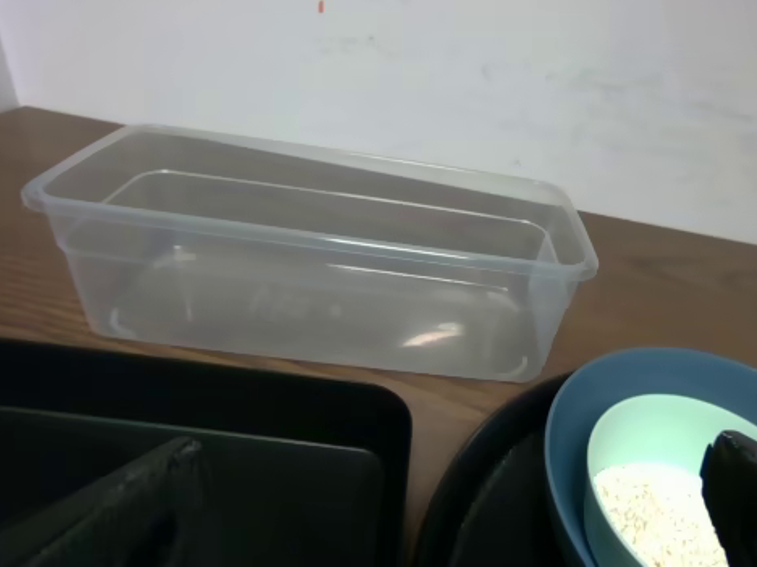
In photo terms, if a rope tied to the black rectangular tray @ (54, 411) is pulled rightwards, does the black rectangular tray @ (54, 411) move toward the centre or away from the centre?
toward the centre
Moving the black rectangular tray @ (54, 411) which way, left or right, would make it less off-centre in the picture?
right
